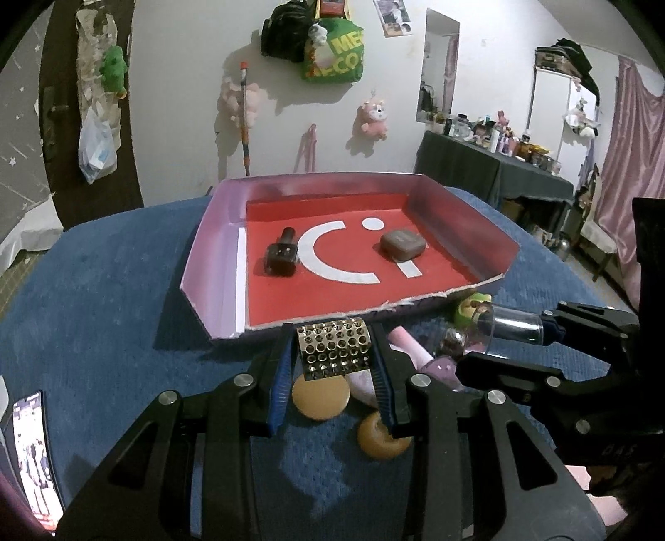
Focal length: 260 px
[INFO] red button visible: No.
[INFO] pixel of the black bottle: x=283, y=256
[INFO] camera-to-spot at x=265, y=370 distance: 8.4 centimetres.
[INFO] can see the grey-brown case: Yes.
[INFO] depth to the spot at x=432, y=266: 29.7 centimetres.
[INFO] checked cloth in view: No.
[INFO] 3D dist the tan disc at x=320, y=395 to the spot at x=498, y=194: 136.5 centimetres.
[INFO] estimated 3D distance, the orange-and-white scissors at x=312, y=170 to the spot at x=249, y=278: No orange-and-white scissors in view.
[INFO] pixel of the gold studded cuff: x=333, y=348
